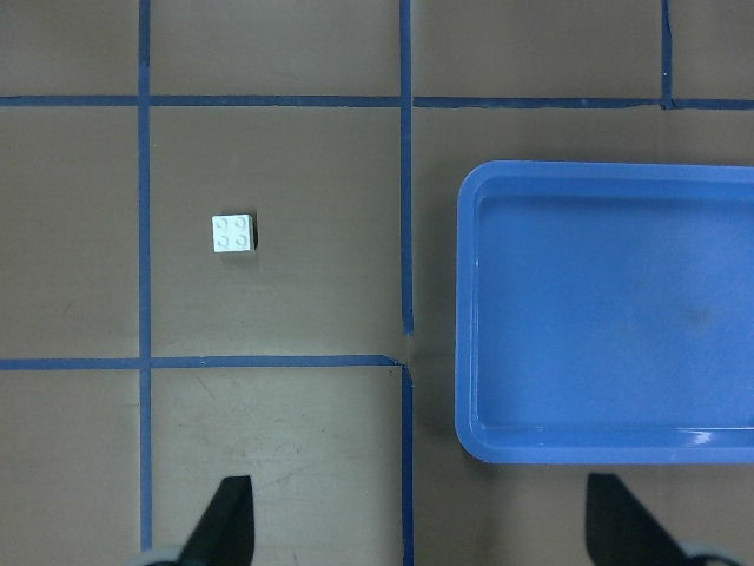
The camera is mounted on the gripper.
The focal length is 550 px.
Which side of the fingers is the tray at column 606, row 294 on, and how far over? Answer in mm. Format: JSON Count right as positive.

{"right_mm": 196}

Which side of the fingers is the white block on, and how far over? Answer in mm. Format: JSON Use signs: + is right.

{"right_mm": -148}

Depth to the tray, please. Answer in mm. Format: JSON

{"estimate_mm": 510}

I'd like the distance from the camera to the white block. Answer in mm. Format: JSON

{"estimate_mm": 490}

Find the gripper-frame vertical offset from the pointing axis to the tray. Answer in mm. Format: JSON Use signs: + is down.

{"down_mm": -9}

